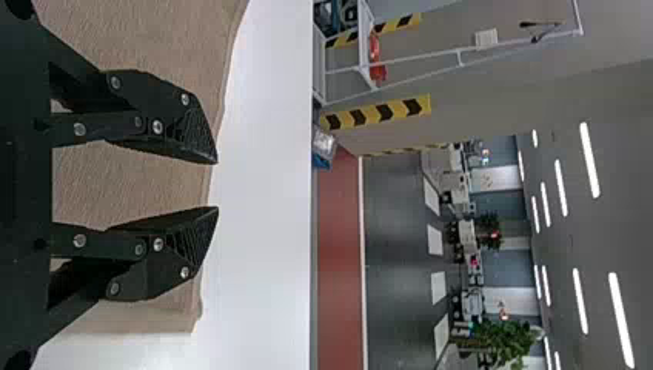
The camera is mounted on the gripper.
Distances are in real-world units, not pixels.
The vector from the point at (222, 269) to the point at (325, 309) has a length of two hundred twenty-five centimetres.
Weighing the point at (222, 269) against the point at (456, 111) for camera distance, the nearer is the point at (222, 269).
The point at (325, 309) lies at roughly two hundred forty-three centimetres from the camera.
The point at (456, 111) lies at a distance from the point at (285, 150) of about one hundred ninety-eight centimetres.
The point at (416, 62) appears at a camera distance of two hundred twenty centimetres.
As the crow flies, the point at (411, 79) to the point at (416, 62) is twenty-one centimetres.
